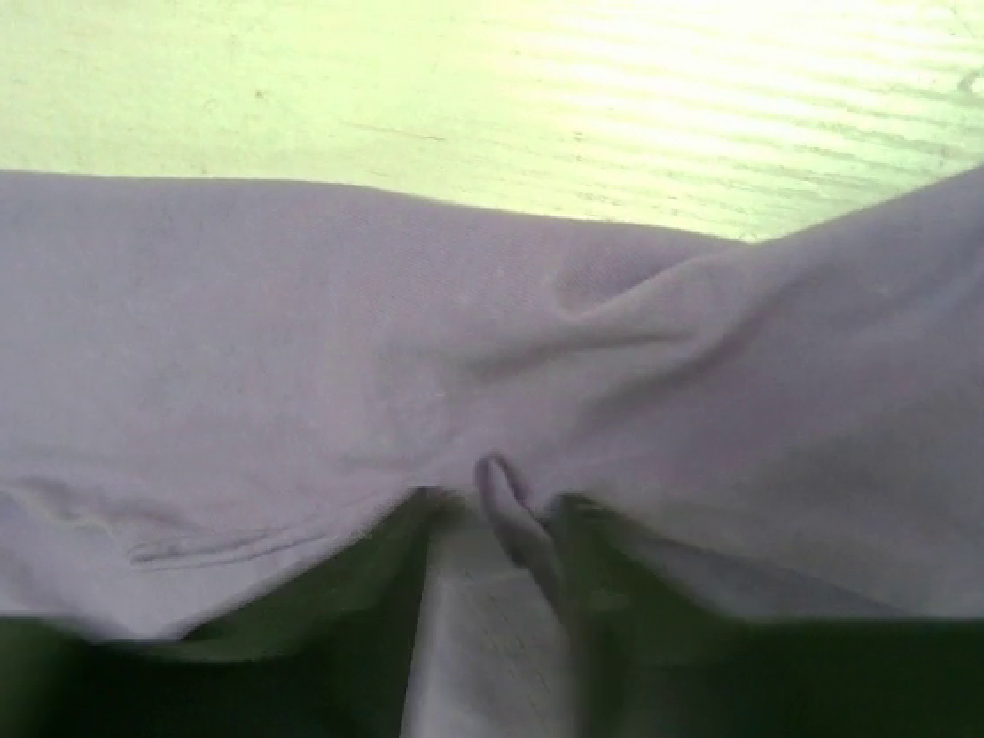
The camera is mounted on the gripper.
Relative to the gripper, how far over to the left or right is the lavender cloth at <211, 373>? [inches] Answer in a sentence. Compared with the fingertips, the lavender cloth at <211, 373> sits off to the side by 3in left.
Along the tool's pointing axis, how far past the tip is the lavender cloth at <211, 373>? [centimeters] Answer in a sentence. Along the tool axis, the lavender cloth at <211, 373> sits beyond the tool tip by 5cm.
